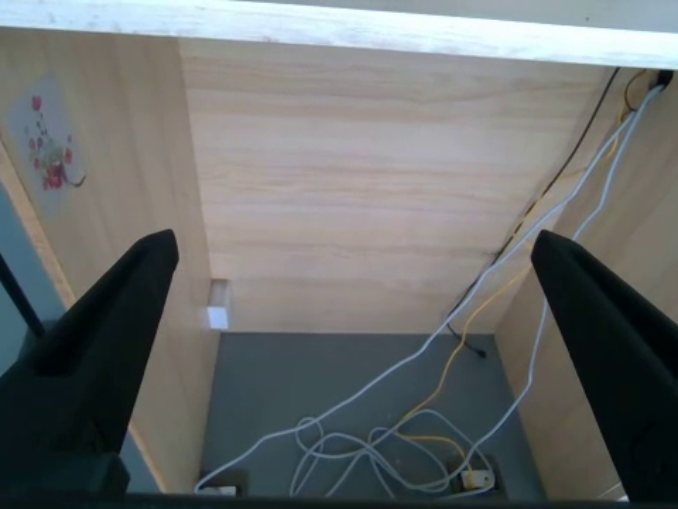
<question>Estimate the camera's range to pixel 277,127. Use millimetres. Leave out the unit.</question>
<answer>791</answer>
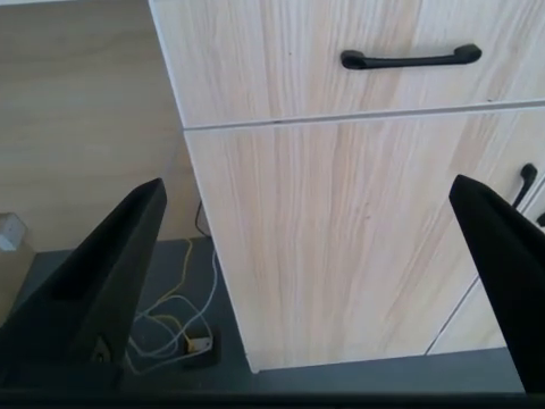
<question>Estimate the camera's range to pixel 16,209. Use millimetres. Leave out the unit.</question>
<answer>1131</answer>
